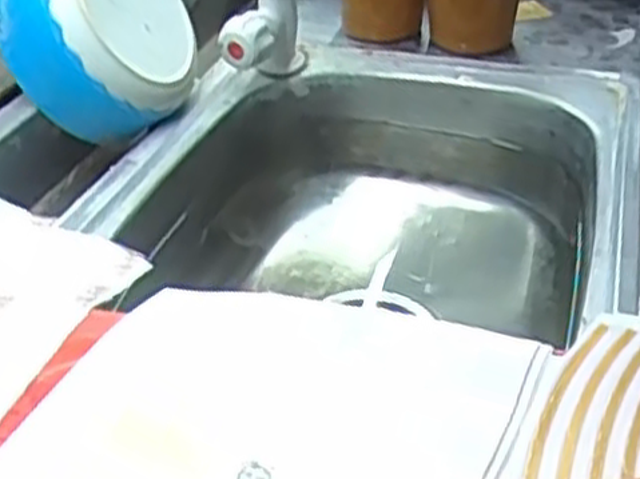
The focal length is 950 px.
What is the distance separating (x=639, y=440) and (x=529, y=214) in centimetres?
36.9

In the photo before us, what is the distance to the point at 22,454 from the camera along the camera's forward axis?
1.436 ft

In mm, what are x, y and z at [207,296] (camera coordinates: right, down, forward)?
(-61, 31, 525)

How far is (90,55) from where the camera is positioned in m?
0.63

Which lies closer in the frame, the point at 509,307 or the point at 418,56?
the point at 509,307

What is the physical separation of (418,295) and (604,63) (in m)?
0.30

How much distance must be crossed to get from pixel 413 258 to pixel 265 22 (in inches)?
8.53

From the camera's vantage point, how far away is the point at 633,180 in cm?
64.7

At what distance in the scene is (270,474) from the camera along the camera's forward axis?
1.372 feet

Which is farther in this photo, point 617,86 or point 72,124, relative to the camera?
point 617,86

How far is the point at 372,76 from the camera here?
0.79 metres

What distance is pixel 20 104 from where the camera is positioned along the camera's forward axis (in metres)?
0.65

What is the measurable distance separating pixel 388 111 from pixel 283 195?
11.4cm

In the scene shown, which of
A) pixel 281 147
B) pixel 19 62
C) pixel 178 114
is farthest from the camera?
pixel 281 147

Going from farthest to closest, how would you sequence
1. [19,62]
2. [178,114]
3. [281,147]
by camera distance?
1. [281,147]
2. [178,114]
3. [19,62]

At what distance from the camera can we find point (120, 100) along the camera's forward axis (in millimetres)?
651

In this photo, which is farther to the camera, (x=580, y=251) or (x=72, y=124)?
(x=580, y=251)

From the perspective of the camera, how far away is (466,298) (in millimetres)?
672

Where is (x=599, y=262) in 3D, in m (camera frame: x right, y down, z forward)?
(0.170, 0.014, 0.572)

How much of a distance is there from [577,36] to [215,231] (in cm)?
37.3

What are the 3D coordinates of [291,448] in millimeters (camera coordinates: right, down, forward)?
(-12, 93, 430)

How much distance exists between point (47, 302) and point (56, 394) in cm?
8.8

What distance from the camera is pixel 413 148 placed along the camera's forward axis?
0.83 metres
